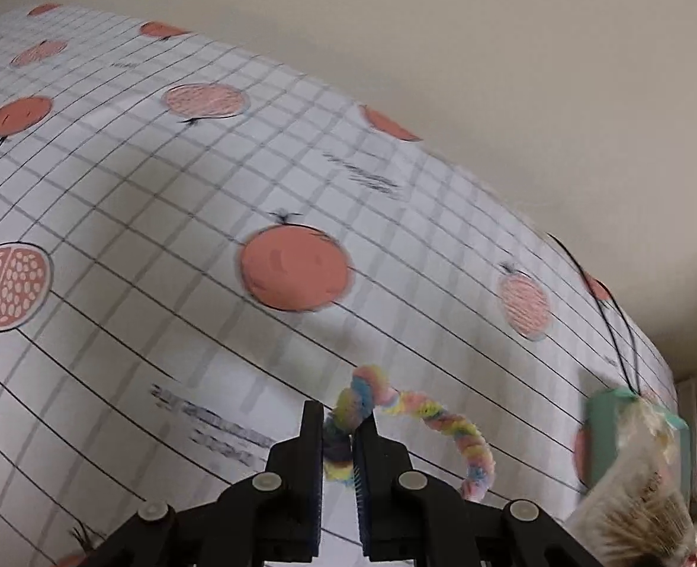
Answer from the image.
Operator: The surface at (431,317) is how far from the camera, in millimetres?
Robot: 232 mm.
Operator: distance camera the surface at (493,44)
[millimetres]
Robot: 270 mm.
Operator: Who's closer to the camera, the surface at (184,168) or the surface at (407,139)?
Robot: The surface at (184,168).
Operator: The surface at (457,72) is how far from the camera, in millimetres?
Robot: 305 mm.
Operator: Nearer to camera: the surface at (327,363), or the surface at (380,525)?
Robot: The surface at (380,525).
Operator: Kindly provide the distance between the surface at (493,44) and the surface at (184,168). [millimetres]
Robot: 292 mm.
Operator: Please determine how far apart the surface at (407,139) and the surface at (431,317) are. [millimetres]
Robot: 184 mm.
